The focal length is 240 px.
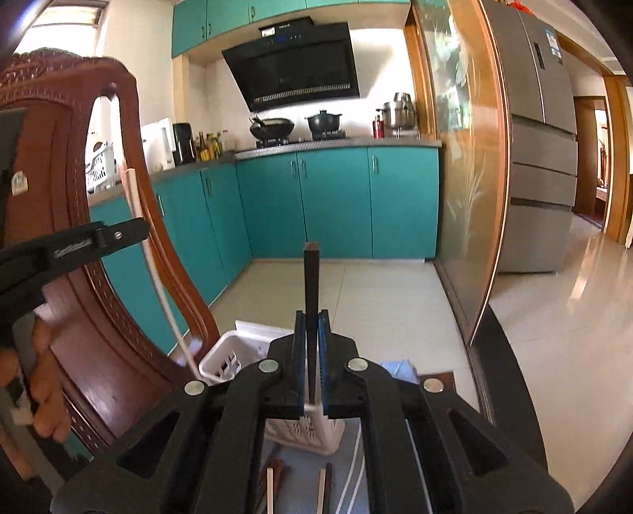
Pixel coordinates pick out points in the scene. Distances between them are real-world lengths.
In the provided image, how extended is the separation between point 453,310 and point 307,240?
100.3 cm

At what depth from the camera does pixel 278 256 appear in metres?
1.72

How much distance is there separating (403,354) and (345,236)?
85.2 centimetres

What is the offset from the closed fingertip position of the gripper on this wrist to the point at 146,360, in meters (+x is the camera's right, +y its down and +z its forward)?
(-0.219, 0.099, 0.111)

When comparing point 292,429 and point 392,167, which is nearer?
point 292,429

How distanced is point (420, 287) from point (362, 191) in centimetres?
65.5

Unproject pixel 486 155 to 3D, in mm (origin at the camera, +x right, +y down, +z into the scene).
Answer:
(622, -365, 657)

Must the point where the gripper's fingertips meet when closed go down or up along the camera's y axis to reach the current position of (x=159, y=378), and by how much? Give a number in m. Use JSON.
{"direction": "down", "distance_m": 0.130}

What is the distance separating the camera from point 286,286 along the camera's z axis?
4.721 ft

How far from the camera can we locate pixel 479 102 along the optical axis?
61.0 centimetres

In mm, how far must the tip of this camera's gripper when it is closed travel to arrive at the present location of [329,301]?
1176

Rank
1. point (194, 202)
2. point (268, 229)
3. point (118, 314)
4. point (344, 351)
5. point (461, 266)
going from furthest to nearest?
point (268, 229)
point (194, 202)
point (461, 266)
point (118, 314)
point (344, 351)

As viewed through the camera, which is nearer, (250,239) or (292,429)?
(292,429)

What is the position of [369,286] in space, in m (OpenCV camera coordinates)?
(0.319, 0.172, 1.366)

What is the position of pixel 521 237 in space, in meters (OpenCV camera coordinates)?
(1.270, -0.118, 1.087)

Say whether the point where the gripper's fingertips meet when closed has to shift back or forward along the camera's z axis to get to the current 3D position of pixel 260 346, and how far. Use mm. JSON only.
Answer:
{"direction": "forward", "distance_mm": 139}

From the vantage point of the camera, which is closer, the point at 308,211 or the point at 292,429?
the point at 292,429

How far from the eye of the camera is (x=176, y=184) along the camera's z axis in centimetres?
98.6

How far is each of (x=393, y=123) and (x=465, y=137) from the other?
2.569 feet

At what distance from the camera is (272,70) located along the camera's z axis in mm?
1385

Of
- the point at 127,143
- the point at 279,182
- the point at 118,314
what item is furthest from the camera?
the point at 279,182

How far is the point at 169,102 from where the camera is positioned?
133.0cm

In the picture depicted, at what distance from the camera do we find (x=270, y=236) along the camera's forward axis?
5.438ft

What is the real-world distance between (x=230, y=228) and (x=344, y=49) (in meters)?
1.45

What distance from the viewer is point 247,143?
185.7 centimetres

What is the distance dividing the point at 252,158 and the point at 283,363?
1.56m

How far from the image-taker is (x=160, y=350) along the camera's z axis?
0.866 ft
